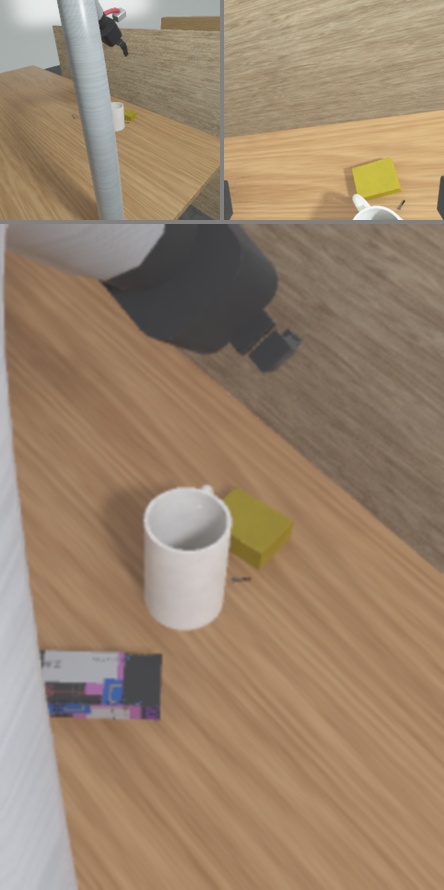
The block at x=376, y=179 lies at roughly 44.0 cm from the camera.
Pixel x=294, y=124 is at a depth of 128.6 cm.
The difference in camera distance, pixel x=305, y=63 minus pixel x=311, y=173, is 36.2 cm.
Checking pixel x=350, y=120 against pixel x=323, y=18, the one with less depth is pixel x=323, y=18.
The distance of pixel x=350, y=120 from pixel x=323, y=18 is about 59.9 cm.
